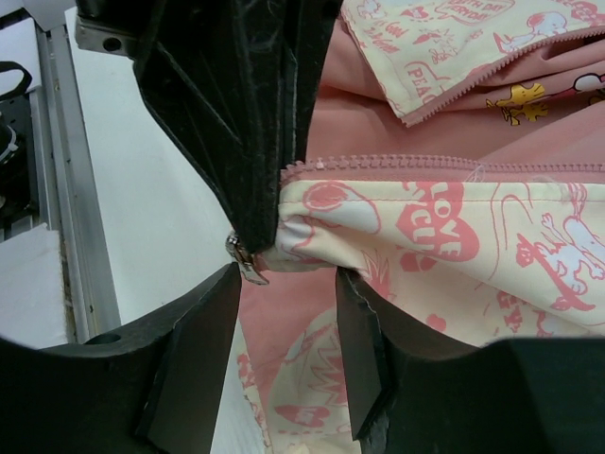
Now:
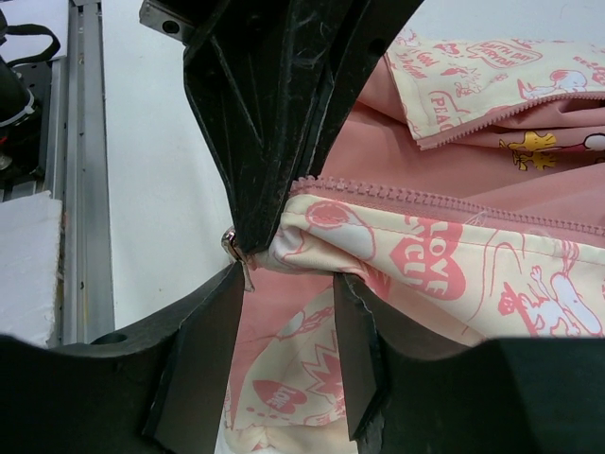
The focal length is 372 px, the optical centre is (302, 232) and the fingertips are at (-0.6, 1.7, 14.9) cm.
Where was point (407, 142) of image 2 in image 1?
[392, 121]
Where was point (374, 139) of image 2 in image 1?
[359, 124]
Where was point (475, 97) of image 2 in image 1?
[453, 61]
